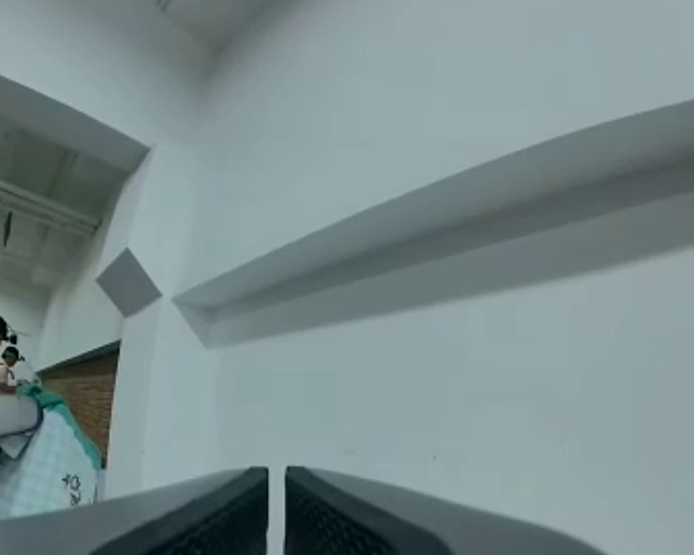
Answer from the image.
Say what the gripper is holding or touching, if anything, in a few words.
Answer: nothing
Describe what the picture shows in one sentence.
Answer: Seen from a low, tilted angle, a tall white wall with a long recess fills most of the view, with dark gripper tips at the bottom and a checkered cloth with green trim, a small doll-like figure and a brown textured surface at the left.
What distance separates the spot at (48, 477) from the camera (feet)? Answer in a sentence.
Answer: In this image, the depth of the spot at (48, 477) is roughly 0.4 ft.
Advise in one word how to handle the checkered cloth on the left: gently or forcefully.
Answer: gently
